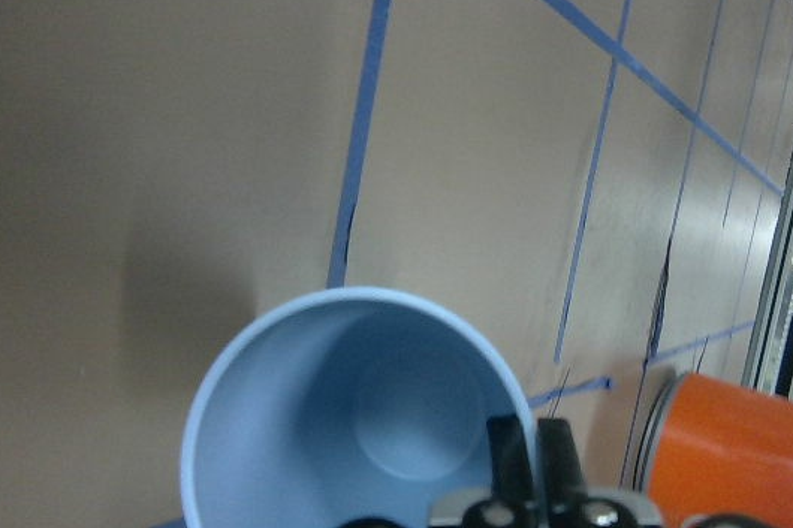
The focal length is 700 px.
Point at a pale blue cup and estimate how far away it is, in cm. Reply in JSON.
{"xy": [343, 410], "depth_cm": 20.9}
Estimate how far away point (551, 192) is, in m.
0.429
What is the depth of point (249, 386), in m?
0.158
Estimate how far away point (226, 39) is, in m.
0.211
